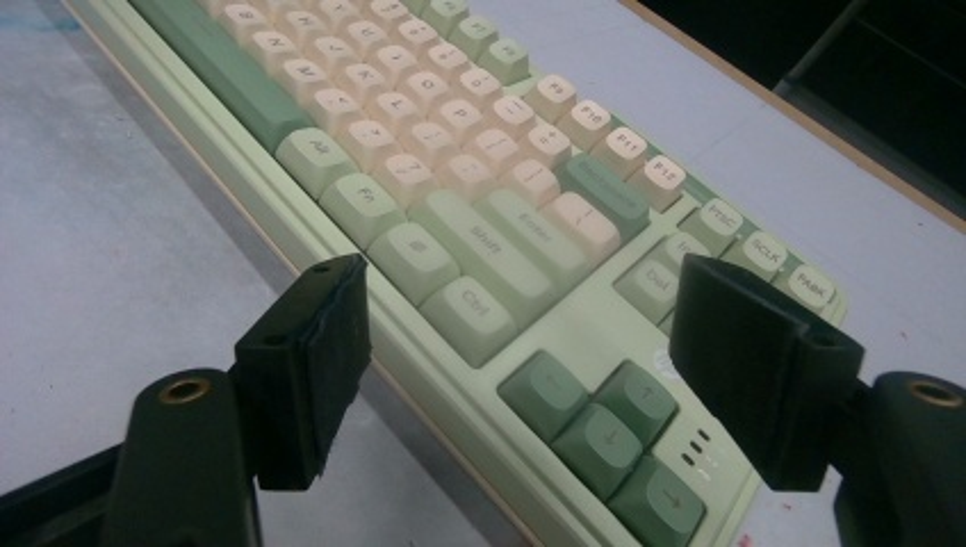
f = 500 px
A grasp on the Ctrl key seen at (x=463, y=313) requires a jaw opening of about 2cm.
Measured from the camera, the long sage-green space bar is 16cm away.
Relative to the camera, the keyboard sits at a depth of 18cm.
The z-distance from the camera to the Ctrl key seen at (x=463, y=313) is 13cm.
